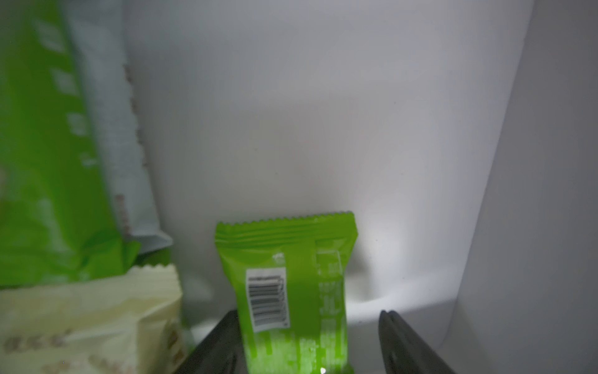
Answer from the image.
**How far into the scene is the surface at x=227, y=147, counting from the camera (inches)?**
It's 2.8 inches away.

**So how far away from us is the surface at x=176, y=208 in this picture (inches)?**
Maybe 2.9 inches.

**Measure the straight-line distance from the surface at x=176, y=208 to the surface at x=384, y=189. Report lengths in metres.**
0.078 metres

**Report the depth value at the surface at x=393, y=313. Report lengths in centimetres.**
8.7 centimetres.

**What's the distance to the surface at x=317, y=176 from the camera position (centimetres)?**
It's about 7.8 centimetres away.

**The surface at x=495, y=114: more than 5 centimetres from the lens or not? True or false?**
true

